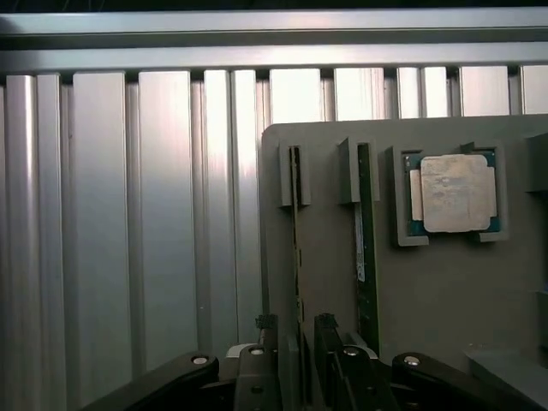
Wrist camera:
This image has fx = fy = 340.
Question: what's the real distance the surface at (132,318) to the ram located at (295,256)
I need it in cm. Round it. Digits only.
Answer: 11

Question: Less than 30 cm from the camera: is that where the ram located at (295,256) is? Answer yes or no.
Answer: Yes.

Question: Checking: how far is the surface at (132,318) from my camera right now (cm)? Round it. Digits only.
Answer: 20

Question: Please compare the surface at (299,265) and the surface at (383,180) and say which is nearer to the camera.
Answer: surface at (299,265)

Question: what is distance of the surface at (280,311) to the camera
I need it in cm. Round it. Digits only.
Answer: 20

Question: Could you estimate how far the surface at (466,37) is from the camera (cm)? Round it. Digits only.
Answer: 21

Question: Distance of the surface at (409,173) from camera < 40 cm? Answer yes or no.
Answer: Yes.

